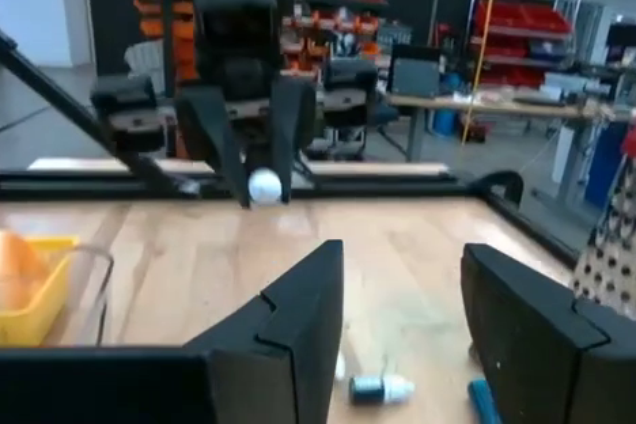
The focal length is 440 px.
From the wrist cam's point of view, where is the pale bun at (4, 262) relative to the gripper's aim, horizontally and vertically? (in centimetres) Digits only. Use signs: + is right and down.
(-27.2, 11.4)
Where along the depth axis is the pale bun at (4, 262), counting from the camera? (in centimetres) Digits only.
32.0
